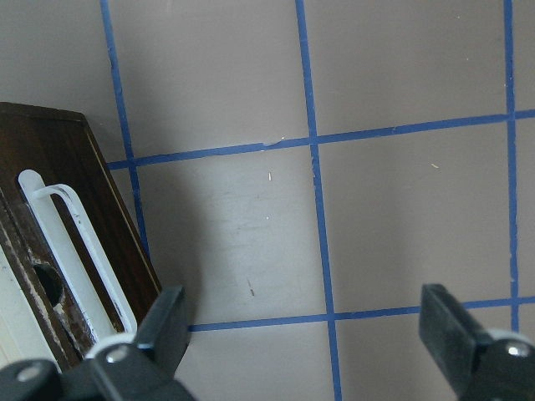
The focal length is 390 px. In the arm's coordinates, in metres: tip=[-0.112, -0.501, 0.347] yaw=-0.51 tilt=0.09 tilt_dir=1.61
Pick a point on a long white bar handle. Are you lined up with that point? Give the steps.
Long white bar handle: pixel (38, 194)
Spot straight below the gripper: (301, 193)
Error right in the image ≈ -0.232 m
Error up in the image ≈ 0.023 m
Image right, in the arm's axes = (cos(yaw), sin(yaw)) = (cos(-0.51), sin(-0.51)) = (0.873, -0.488)
Image up, in the arm's axes = (-sin(yaw), cos(yaw)) = (0.488, 0.873)
Move = error right × image right + error up × image up = -0.232 × (0.873, -0.488) + 0.023 × (0.488, 0.873) = (-0.191, 0.133) m
New position = tip + move = (-0.112, -0.501) + (-0.191, 0.133) = (-0.303, -0.368) m
Distance to move = √((-0.191)² + 0.133²) = 0.233 m
Lined up (within 0.02 m)? 0.233 ≥ 0.02, so no
